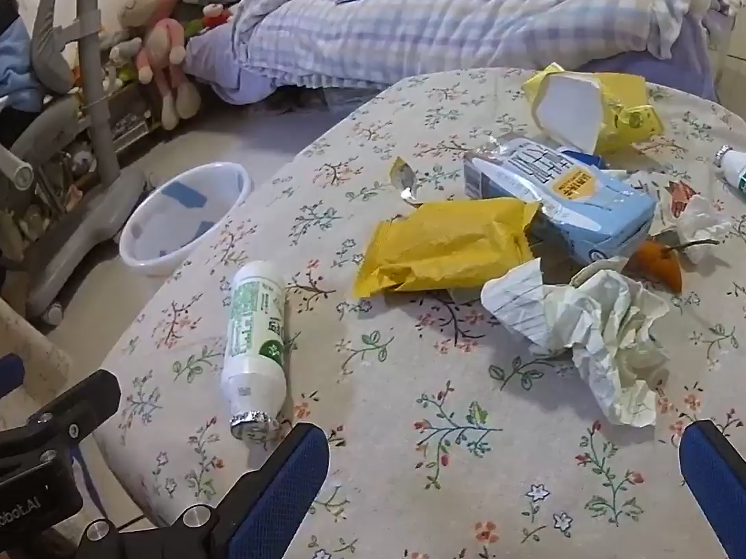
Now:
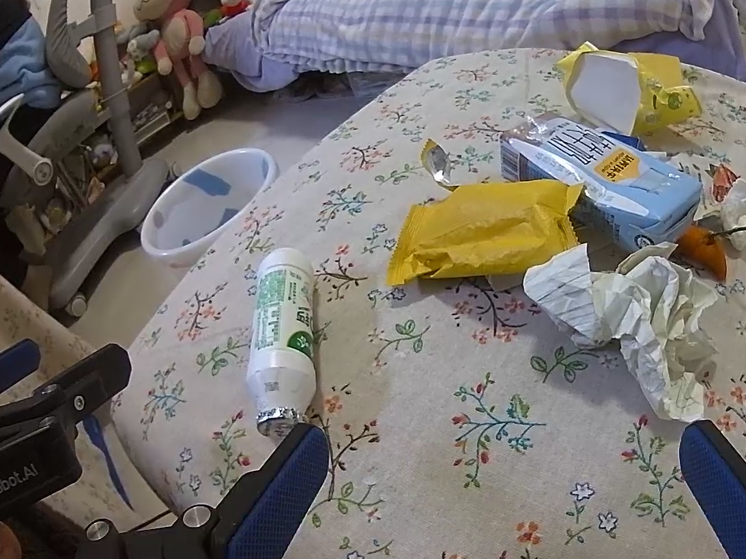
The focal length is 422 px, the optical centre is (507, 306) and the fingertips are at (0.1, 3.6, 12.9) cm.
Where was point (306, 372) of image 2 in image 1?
[277, 379]
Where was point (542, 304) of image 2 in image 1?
[498, 315]
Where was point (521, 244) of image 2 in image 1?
[478, 259]
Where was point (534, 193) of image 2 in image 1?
[493, 211]
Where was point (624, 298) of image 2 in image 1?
[575, 309]
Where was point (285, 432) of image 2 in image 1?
[260, 435]
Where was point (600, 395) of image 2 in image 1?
[554, 402]
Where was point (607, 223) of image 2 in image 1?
[563, 239]
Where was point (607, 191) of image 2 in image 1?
[563, 208]
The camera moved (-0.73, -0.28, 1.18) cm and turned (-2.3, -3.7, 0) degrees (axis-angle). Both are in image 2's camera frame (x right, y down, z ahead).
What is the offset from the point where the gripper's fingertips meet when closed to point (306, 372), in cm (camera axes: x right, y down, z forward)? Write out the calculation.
Same point in image 1: (277, 379)
Lens distortion: too large to triangulate
Estimated depth ≈ 19.0 cm
Right of the camera ≈ -9.9 cm
Down from the camera ≈ 3.3 cm
Offset = (right, down, depth) − fingertips = (-9.9, 3.3, 19.0) − (0.1, 3.6, 12.9) = (-10.0, -0.3, 6.1) cm
Between the fingers? no
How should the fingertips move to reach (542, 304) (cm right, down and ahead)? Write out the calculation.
Same point in image 1: (498, 315)
Lens distortion: small
Without the rotation = (498, 315) rotated by (2.3, 3.7, 0) degrees = (525, 298)
Shift in x = 525 − 542 = -17 px
Pixels from centre = 525 − 507 = 18 px
Depth = (focal length × move right − pixels from centre × move ahead) ÷ shift = (422 × (-0.73) − 18 × 1.18) ÷ (-17) = (-308.06 − 21.24) ÷ (-17) = -329.3 ÷ (-17) = 19.4 cm
Right of the camera = (x − centre x) × depth ÷ focal length = (542 − 507) × 19.4 ÷ 422 = 1.6 cm
Down from the camera = (y − centre y) × depth ÷ focal length = (304 − 306) × 19.4 ÷ 422 = -0.1 cm
Offset = (right, down, depth) − fingertips = (1.6, -0.1, 19.4) − (0.1, 3.6, 12.9) = (1.5, -3.7, 6.5) cm
Between the fingers? no
